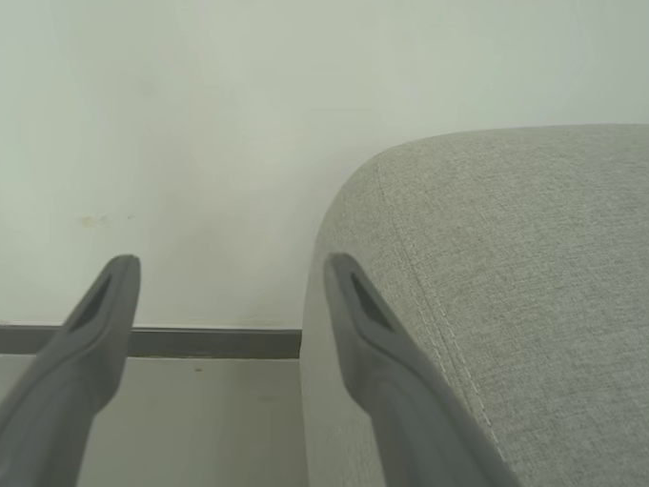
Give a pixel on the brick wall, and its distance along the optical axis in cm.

This image doesn't seem to have a brick wall in it.

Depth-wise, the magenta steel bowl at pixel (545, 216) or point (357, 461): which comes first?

I can't see the magenta steel bowl here.

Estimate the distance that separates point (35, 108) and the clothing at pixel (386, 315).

This photo doesn't show any clothing.

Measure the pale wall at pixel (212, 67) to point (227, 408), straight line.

37.7 cm

